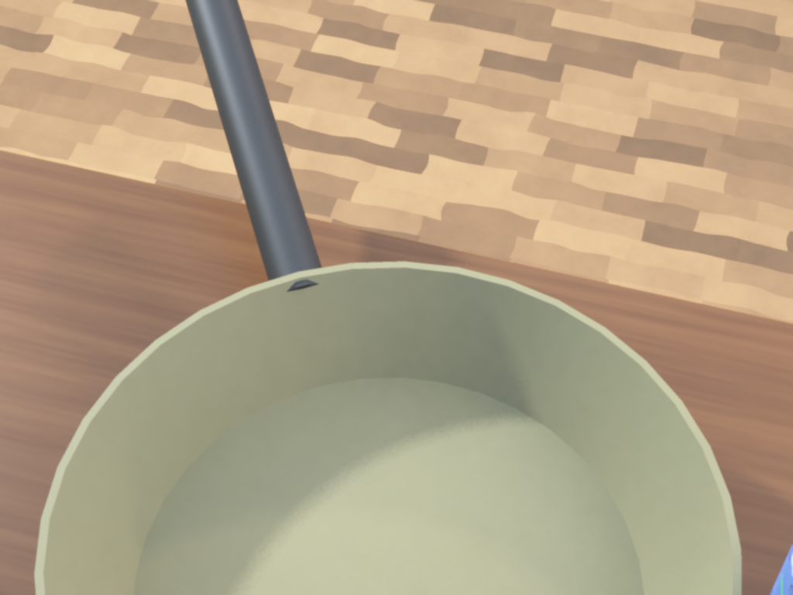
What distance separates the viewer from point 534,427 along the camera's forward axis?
1.917 ft

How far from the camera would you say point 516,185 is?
1660 mm

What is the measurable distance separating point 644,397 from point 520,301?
61mm

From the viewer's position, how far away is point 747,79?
1.763 m

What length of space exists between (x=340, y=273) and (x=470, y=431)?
0.080m

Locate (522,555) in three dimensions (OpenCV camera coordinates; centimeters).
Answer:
(4.7, 9.5, 55.0)

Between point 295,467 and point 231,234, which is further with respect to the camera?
point 231,234

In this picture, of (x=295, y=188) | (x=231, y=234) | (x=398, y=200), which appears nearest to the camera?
(x=295, y=188)

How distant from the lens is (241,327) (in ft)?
1.886

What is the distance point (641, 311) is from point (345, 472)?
0.147m

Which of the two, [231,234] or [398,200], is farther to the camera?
[398,200]

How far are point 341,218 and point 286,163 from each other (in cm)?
102.4

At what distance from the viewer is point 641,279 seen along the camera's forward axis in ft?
5.184

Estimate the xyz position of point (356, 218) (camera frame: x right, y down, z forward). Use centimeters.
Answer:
(-4.4, -8.6, 163.0)

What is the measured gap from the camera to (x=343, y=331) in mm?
589

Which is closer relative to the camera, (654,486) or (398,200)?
(654,486)

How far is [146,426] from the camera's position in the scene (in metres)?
0.557

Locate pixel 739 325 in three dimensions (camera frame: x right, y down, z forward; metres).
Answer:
(0.143, 0.012, 0.620)

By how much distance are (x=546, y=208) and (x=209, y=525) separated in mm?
1123

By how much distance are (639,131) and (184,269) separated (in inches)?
45.29

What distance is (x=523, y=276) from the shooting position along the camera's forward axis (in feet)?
2.085

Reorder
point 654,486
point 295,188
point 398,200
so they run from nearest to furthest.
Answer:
point 654,486
point 295,188
point 398,200

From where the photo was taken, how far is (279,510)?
1.843 feet
